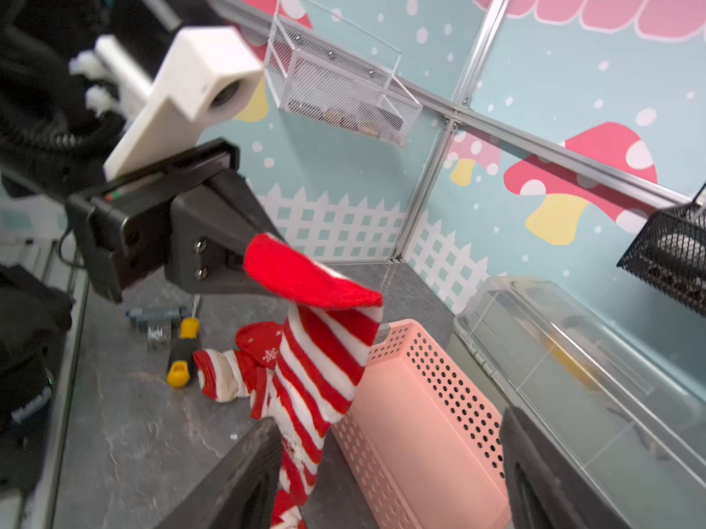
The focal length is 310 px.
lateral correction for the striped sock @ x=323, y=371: left
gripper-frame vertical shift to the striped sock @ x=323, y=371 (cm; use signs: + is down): 3.5
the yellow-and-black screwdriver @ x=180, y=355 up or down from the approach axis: down
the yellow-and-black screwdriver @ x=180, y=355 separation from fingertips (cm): 42.4
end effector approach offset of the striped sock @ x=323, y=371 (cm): 6.4
